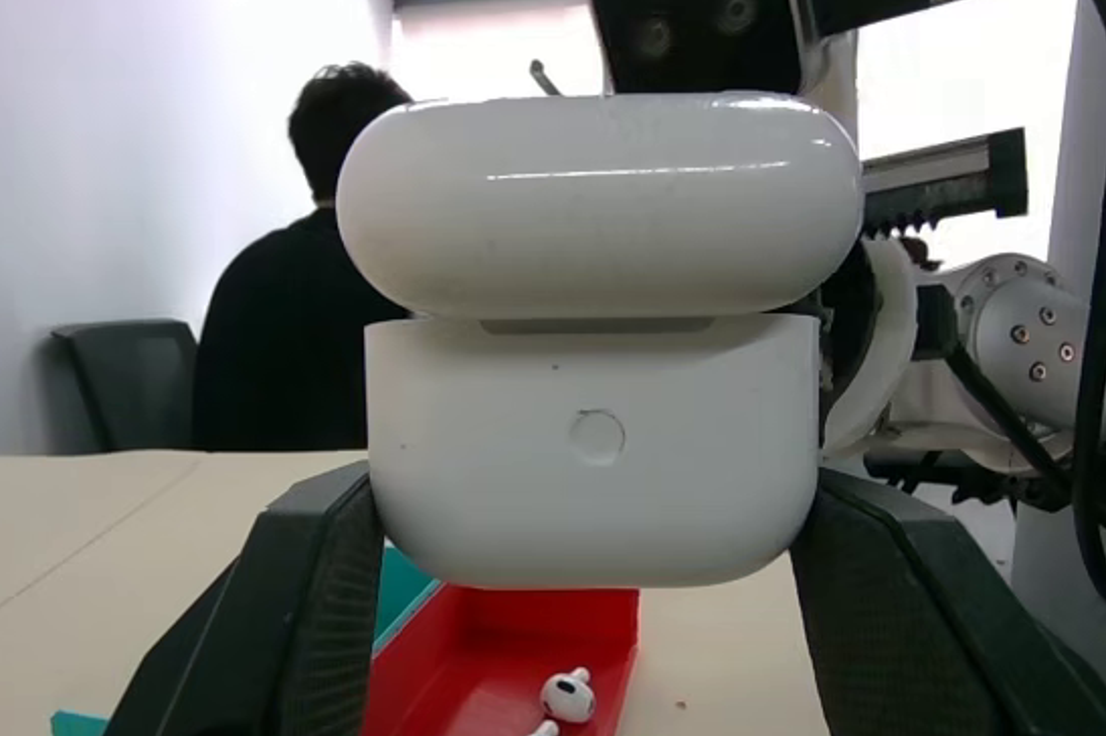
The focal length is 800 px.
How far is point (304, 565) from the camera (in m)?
0.07
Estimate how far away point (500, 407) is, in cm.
8.5
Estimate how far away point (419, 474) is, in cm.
8.8
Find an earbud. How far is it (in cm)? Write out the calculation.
Position in the image: (565, 696)
Opposite edges: (542, 695), (593, 695)
Size in pixels = 593 - 542 = 51 px
True size ≈ 2.0 cm
Distance from the camera = focal length × true size / size in pixels = 800 × 2.0 / 51 = 31.4 cm
